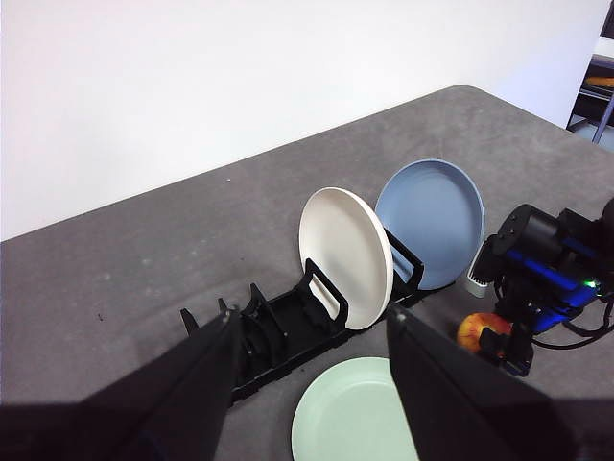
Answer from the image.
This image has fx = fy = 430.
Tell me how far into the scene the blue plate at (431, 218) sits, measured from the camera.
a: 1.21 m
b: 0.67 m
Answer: b
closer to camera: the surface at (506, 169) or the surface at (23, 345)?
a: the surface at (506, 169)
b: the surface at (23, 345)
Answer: b
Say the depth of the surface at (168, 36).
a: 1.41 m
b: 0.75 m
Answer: b
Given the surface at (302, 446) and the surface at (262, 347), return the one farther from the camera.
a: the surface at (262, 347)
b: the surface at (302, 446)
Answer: a
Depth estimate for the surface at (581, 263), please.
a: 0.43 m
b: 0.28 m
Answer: a
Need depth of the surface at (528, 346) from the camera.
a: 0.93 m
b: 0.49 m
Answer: b
